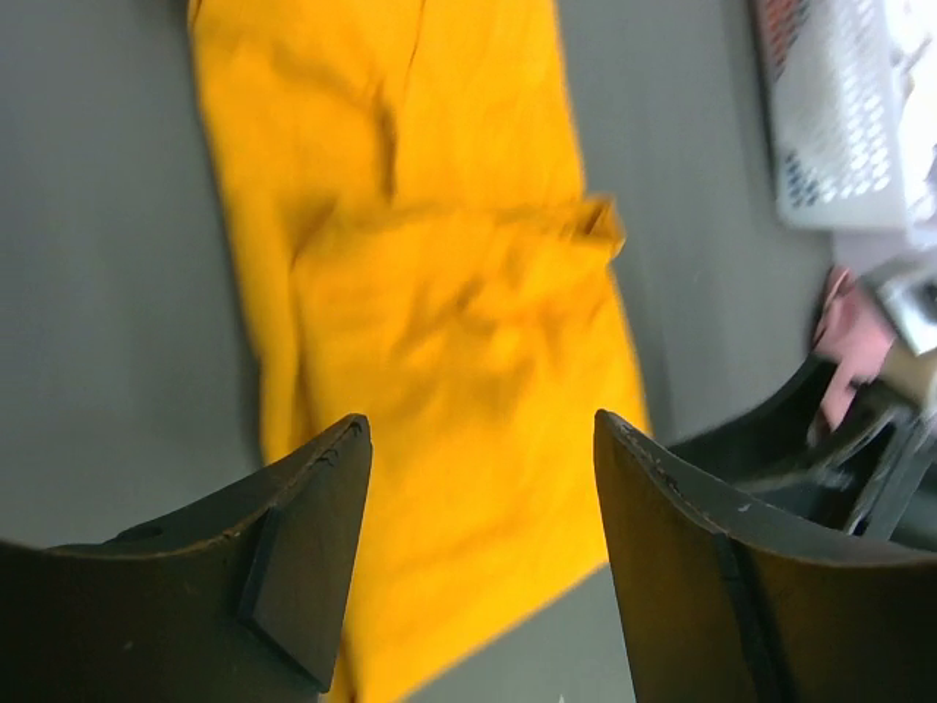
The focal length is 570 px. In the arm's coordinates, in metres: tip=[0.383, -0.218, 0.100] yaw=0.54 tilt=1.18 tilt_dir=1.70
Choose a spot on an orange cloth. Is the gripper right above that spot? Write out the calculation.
Orange cloth: at (420, 248)
Where the gripper would land: (322, 428)
Gap right in the picture ~ 0.017 m
Gap up in the picture ~ 0.064 m
Picture right, in the arm's axes = (cos(yaw), sin(yaw)) = (cos(0.54), sin(0.54)) = (0.858, 0.514)
Picture up, in the arm's axes = (-sin(yaw), cos(yaw)) = (-0.514, 0.858)
Move = gap right * picture right + gap up * picture up = 0.017 * (0.858, 0.514) + 0.064 * (-0.514, 0.858) = (-0.018, 0.064) m
Target = tip + move = (0.383, -0.218) + (-0.018, 0.064) = (0.365, -0.154) m
Length of the move = sqrt((-0.018)**2 + 0.064**2) = 0.066 m
Lined up (within 0.02 m)? 0.066 >= 0.02, so no
